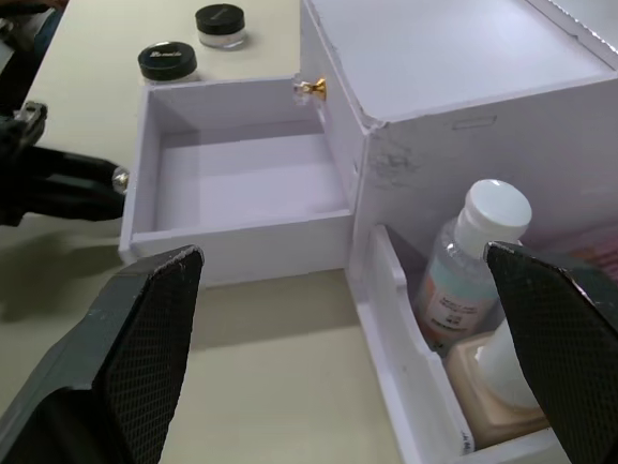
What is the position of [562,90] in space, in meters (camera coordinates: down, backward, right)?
(-0.059, -0.172, 0.106)

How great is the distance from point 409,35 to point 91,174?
0.663 feet

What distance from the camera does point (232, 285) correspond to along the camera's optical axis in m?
0.259

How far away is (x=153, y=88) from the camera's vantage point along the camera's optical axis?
0.291 metres

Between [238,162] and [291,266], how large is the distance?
0.347 feet

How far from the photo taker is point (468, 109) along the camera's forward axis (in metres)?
0.168

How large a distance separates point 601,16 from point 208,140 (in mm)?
255

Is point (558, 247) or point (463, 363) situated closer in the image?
point (463, 363)

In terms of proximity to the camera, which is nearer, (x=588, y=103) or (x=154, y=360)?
(x=154, y=360)

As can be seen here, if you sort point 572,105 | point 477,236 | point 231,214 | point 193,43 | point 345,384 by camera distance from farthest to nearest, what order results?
point 193,43 > point 231,214 > point 345,384 > point 572,105 > point 477,236

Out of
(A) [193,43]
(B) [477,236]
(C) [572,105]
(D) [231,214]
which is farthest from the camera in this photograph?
(A) [193,43]

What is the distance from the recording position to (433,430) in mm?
164

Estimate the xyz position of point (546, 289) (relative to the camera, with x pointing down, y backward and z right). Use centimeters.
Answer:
(1.1, -7.9, 4.5)

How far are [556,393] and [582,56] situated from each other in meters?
0.185

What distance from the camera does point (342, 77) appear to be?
196 millimetres

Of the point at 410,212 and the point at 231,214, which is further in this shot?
the point at 231,214

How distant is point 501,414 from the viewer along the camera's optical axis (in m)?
0.142

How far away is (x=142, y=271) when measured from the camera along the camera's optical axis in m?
0.077

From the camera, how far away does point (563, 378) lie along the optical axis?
0.246 ft

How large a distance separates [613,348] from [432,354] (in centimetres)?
10.8

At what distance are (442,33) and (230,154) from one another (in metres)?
0.168

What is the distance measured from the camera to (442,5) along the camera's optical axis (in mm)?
242

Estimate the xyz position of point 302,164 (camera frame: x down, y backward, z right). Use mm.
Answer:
(-50, -308, -5)
